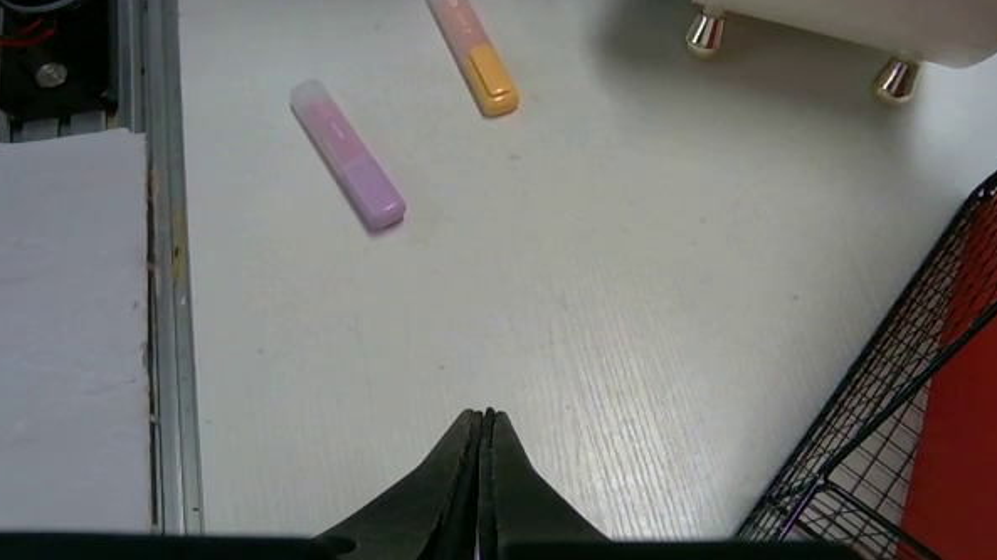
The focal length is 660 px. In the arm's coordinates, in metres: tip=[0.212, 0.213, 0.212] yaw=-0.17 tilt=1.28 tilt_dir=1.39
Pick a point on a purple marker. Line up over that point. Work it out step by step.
Purple marker: at (363, 180)
Where the gripper would land: (488, 535)
Offset right in the picture ≈ -0.078 m
Offset up in the picture ≈ 0.201 m
Picture right, in the arm's axes = (cos(yaw), sin(yaw)) = (cos(-0.17), sin(-0.17)) = (0.986, -0.169)
Picture up, in the arm's axes = (-sin(yaw), cos(yaw)) = (0.169, 0.986)
Move = offset right × picture right + offset up × picture up = -0.078 × (0.986, -0.169) + 0.201 × (0.169, 0.986) = (-0.043, 0.211) m
New position = tip + move = (0.212, 0.213) + (-0.043, 0.211) = (0.169, 0.424) m
Distance to move = √((-0.043)² + 0.211²) = 0.215 m
Lined up before moving (within 0.02 m)? 0.215 ≥ 0.02, so no
